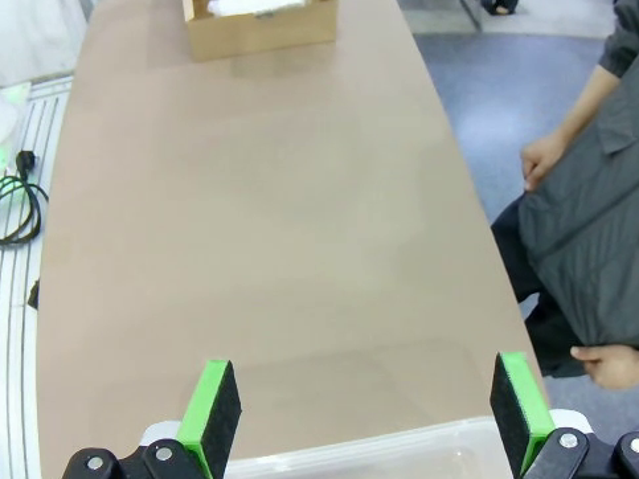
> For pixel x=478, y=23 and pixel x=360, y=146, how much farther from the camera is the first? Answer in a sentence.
It's 59.7 inches deeper.
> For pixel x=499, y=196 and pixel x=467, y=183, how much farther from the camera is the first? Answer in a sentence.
It's 42.0 inches deeper.
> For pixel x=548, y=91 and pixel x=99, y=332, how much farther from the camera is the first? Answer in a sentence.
It's 56.8 inches deeper.
